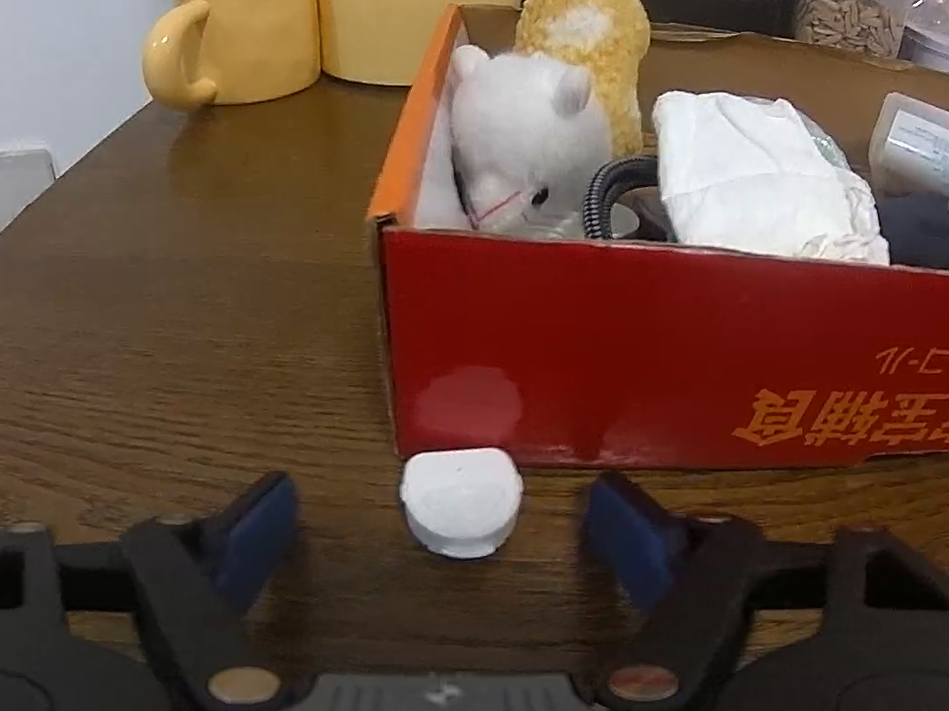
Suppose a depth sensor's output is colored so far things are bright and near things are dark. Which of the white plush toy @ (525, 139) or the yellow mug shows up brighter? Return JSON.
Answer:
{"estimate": "the yellow mug"}
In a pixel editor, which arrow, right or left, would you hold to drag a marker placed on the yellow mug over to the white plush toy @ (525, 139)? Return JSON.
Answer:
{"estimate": "right"}
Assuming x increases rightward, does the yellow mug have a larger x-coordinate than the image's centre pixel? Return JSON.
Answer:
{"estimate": "no"}
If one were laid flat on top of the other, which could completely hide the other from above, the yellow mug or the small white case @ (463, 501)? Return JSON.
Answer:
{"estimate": "the yellow mug"}
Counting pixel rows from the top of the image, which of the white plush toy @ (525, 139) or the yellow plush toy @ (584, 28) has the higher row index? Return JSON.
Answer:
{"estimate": "the white plush toy"}
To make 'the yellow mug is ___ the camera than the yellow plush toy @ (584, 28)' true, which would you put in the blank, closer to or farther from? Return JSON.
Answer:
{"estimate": "farther from"}
